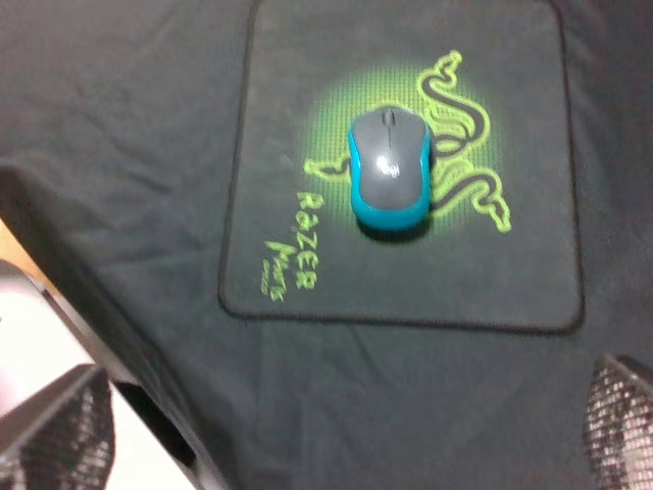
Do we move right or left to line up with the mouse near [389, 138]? right
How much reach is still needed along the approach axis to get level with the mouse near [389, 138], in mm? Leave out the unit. 320
